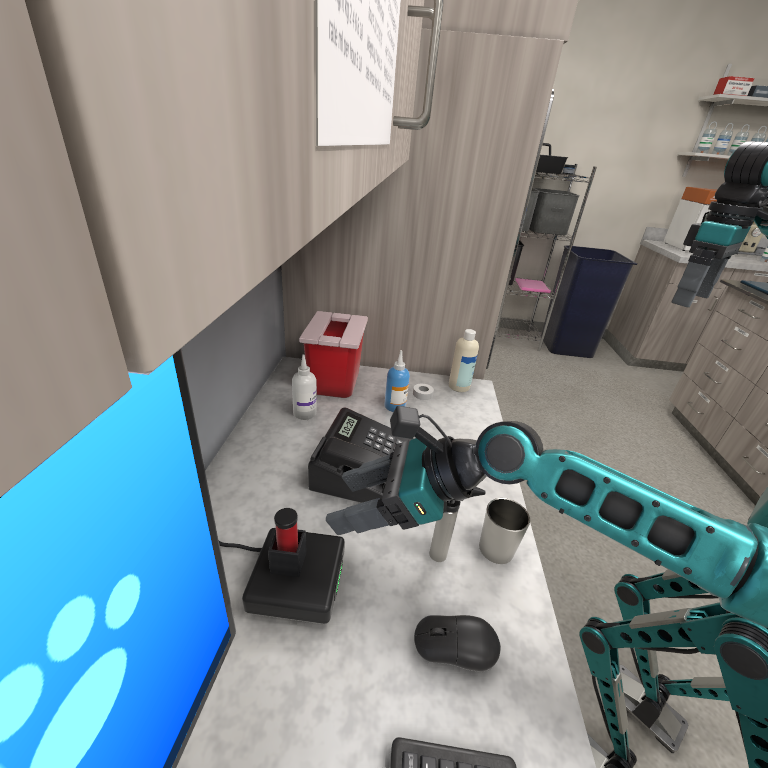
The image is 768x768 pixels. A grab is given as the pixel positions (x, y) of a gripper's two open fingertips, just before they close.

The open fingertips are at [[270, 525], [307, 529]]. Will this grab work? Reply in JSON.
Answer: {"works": true}

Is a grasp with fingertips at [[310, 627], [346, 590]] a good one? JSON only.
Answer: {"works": false, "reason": "slips"}

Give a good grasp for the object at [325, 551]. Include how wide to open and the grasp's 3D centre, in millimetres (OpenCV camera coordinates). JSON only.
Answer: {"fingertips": [[258, 543], [314, 525]], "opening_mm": 75, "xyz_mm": [-129, 201, 545]}

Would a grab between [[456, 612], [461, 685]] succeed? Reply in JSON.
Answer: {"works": true}

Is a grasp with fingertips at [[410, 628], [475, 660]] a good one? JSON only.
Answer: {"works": false, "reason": "finger_hits_object"}

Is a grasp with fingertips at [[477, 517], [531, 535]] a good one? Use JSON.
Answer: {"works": true}

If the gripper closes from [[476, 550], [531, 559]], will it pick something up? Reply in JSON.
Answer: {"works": false, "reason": "misses"}

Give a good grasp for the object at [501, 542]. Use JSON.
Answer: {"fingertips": [[477, 515], [531, 539]]}

